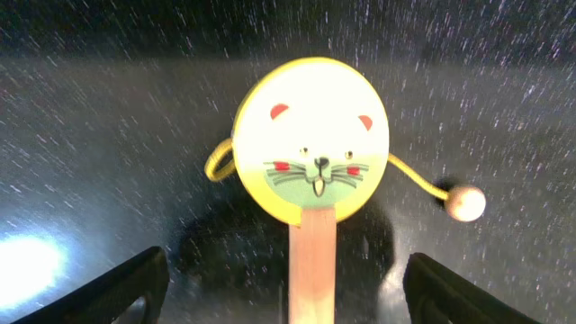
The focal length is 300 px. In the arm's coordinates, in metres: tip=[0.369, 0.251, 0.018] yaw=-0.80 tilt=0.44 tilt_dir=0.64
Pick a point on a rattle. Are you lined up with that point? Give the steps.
Rattle: at (307, 144)
Going straight down, the gripper lands at: (287, 255)
Gap right in the image ≈ 0.004 m
Gap up in the image ≈ 0.037 m
Image right, in the arm's axes = (cos(yaw), sin(yaw)) = (cos(-0.80), sin(-0.80)) = (0.697, -0.717)
Image up, in the arm's axes = (-sin(yaw), cos(yaw)) = (0.717, 0.697)
Move = gap right * image right + gap up * image up = 0.004 * (0.697, -0.717) + 0.037 * (0.717, 0.697) = (0.029, 0.023) m
Target = tip + move = (0.369, 0.251) + (0.029, 0.023) = (0.398, 0.274) m
Length of the move = sqrt(0.029^2 + 0.023^2) = 0.037 m
Lined up (within 0.02 m)? 0.037 >= 0.02, so no
